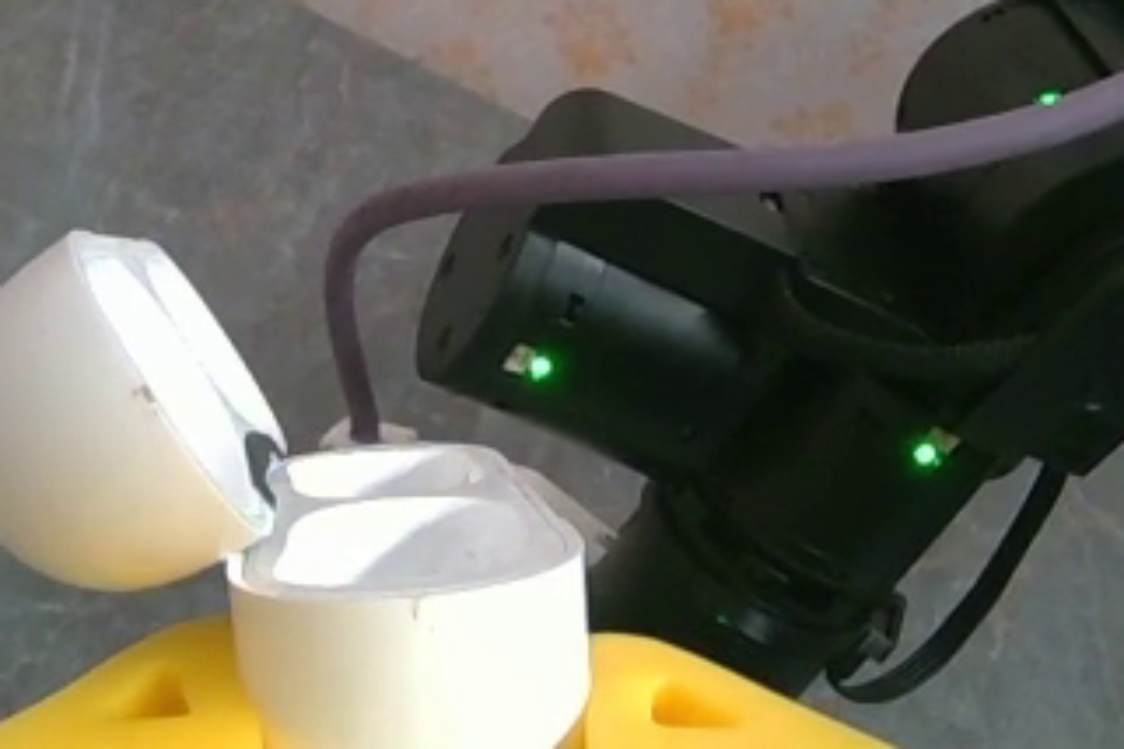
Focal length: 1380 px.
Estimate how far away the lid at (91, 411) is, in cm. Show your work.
True size: about 1.9 cm
Edges: (7, 284), (198, 570)
Apparent size = sqrt((198 - 7)^2 + (570 - 284)^2) = 344 px
Distance = focal length * true size / apparent size = 1380 * 1.9 / 344 = 7.6 cm
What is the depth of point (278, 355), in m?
0.553
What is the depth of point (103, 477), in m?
0.073
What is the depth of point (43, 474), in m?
0.074
